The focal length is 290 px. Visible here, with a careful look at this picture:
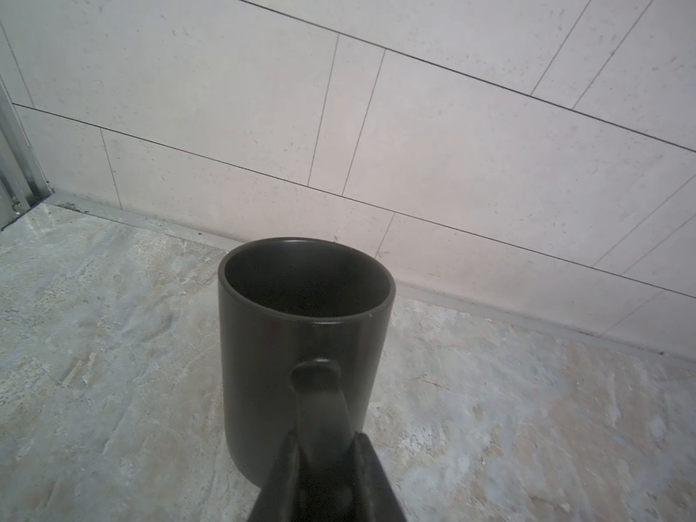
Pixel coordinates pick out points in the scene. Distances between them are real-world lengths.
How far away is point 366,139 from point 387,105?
3.1cm

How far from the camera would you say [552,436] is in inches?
10.72

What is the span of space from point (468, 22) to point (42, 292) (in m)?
0.38

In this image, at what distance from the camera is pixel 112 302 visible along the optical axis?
0.23 m

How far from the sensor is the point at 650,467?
0.28 meters

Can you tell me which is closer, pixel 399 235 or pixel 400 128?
pixel 400 128

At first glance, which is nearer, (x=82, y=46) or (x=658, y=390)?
(x=82, y=46)

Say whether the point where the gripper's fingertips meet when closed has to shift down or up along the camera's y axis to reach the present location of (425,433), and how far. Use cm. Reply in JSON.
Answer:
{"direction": "down", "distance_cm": 7.5}

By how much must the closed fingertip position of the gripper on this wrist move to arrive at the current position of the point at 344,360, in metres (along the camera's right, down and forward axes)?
(0.008, -0.021, 0.016)

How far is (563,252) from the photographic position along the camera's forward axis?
0.35 m

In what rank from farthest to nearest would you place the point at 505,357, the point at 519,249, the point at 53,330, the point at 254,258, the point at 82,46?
the point at 519,249 → the point at 505,357 → the point at 82,46 → the point at 53,330 → the point at 254,258

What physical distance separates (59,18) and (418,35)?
0.28 metres

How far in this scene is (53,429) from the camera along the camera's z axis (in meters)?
0.16

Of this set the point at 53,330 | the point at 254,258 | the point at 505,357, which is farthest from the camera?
the point at 505,357

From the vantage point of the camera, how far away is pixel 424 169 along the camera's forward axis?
0.29m

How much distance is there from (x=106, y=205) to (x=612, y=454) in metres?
0.57

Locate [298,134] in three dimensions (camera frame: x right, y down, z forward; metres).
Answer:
(-0.049, -0.110, 0.276)

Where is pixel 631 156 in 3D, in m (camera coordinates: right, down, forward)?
(0.245, -0.084, 0.286)

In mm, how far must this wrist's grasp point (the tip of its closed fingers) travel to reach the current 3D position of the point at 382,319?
48

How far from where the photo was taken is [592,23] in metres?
0.23

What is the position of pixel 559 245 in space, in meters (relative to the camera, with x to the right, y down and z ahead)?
(0.229, -0.015, 0.345)

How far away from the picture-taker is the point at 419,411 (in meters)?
0.25

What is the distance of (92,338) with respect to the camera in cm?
20.3

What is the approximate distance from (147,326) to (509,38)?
13.64 inches

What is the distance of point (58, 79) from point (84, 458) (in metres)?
0.30

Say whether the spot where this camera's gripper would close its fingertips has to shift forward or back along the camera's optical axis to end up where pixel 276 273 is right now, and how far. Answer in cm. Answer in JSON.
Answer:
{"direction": "forward", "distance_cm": 6.3}
